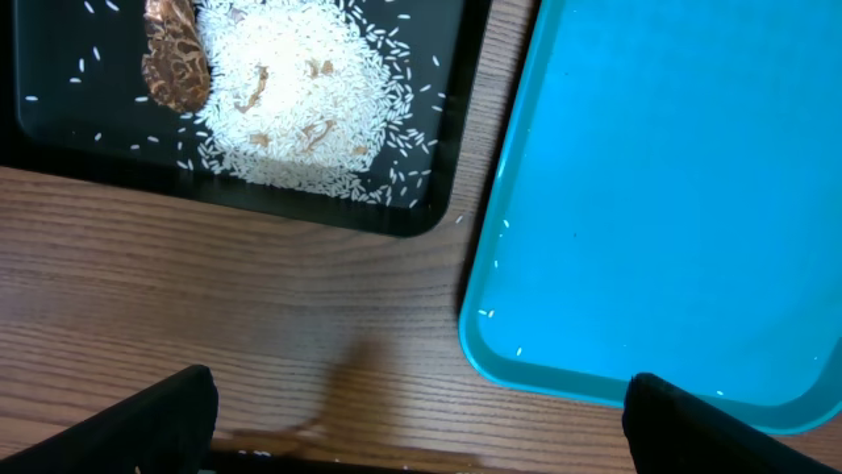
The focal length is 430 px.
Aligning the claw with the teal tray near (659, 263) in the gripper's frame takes 165 mm right and 74 mm down.
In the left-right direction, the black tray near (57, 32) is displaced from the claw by 208 mm left.
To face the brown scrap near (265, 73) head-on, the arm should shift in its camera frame up.
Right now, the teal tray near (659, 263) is 260 mm from the gripper tips.
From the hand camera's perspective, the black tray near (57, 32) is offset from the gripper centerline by 71 mm up.
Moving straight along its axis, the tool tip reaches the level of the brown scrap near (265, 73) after 196 mm.
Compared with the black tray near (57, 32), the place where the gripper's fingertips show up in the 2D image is lower.
